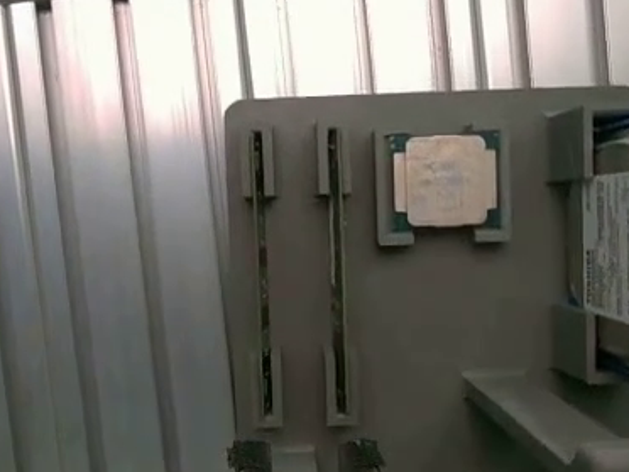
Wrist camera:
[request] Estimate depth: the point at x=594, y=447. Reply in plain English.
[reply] I'd estimate 21.1 centimeters.
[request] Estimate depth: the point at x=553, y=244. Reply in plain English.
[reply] I'd estimate 33.6 centimeters.
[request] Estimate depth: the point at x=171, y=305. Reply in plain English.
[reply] I'd estimate 33.6 centimeters.
